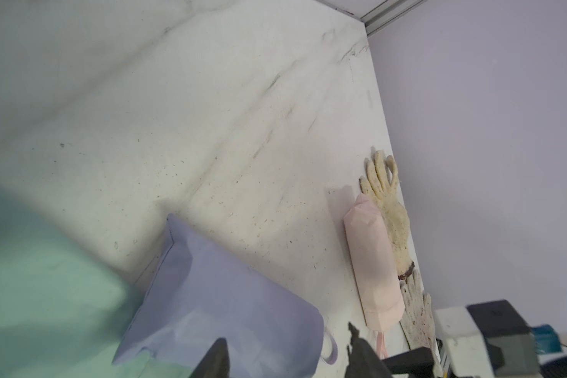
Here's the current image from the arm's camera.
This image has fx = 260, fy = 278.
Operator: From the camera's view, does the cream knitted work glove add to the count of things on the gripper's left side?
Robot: No
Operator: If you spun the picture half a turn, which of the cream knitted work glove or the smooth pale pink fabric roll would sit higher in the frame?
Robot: The smooth pale pink fabric roll
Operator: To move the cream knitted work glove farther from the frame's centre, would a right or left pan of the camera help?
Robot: Left
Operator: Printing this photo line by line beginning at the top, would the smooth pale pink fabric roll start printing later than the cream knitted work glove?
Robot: Yes
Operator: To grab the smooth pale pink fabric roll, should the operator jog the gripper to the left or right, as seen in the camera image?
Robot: Right
